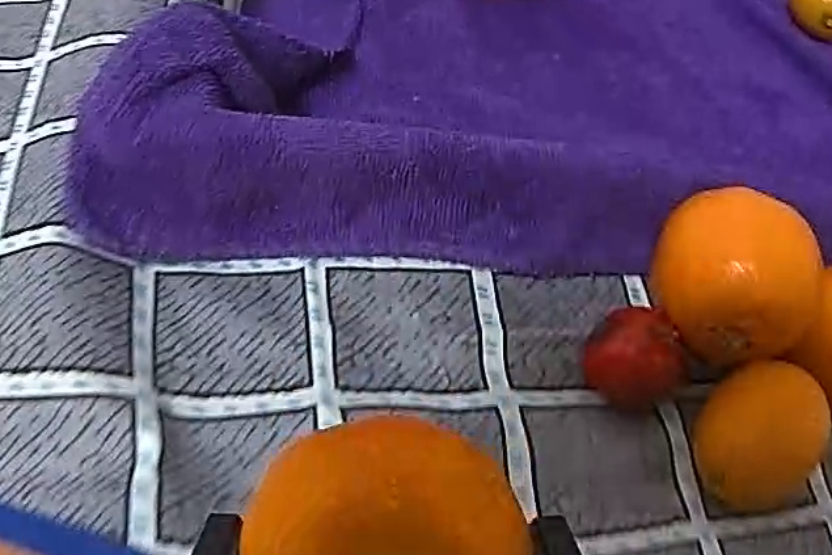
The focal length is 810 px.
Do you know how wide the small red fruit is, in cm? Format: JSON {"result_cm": 2.3}
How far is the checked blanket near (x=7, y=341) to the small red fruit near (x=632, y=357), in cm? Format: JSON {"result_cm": 14.2}
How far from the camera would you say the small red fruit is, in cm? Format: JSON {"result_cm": 18.1}
